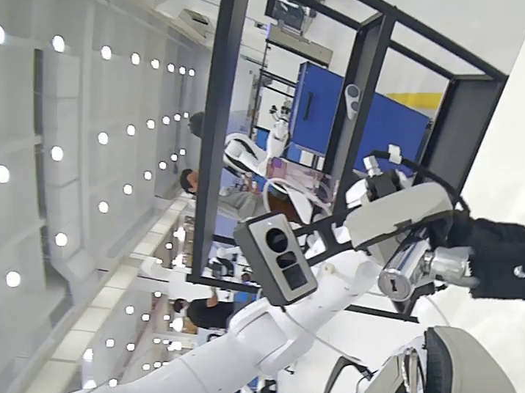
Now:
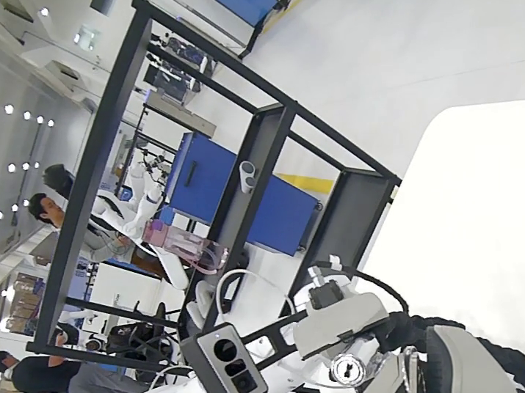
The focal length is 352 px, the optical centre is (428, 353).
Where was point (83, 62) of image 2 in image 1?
[210, 6]
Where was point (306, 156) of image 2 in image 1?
[416, 69]
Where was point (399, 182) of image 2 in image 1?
[506, 81]
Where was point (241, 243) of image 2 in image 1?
[348, 172]
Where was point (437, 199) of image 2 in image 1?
out of view
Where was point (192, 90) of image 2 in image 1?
[308, 17]
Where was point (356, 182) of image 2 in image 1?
[465, 90]
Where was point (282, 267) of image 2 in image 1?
hidden
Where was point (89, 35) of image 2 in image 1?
out of view
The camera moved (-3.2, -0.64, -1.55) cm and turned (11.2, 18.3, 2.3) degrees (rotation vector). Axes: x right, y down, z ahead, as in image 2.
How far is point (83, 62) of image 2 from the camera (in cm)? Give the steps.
In image 1: (210, 6)
Lens distortion: too large to triangulate
Depth by eye ≈ 440.6 cm
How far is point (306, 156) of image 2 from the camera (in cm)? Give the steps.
In image 1: (416, 69)
Lens distortion: too large to triangulate
Depth by eye ≈ 286.5 cm
